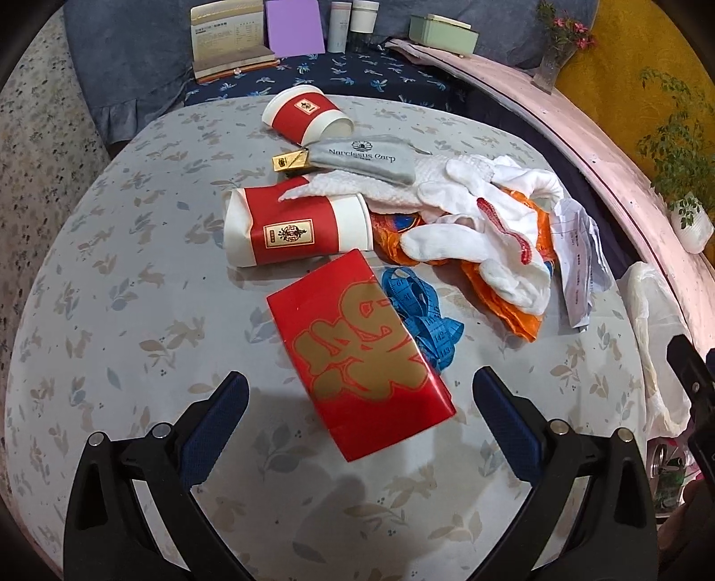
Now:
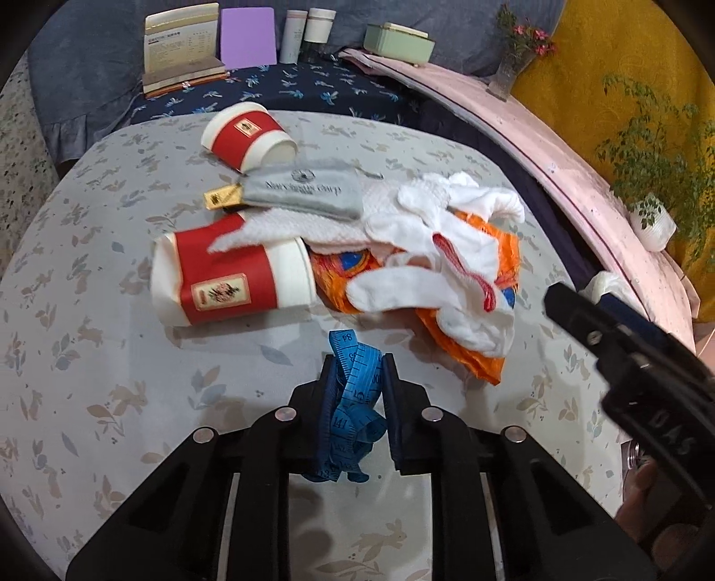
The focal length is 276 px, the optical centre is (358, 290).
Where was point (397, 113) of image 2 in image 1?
[445, 102]
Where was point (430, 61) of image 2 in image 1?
[475, 52]
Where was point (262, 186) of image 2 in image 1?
[326, 152]
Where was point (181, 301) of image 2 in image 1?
[251, 240]
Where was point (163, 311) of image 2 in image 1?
[233, 249]
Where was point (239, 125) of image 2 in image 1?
[299, 104]
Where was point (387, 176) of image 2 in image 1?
[436, 153]
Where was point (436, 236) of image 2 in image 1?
[480, 199]
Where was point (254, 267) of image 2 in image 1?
[320, 214]
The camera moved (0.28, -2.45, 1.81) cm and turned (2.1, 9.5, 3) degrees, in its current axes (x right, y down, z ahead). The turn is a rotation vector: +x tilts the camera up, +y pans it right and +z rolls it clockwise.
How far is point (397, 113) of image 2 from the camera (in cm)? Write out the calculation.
In image 1: (445, 102)
Lens distortion: too large to triangulate
Estimated depth ≈ 61.9 cm
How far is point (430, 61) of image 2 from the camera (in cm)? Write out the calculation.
In image 1: (475, 52)
Lens distortion: too large to triangulate
Estimated depth ≈ 77.2 cm
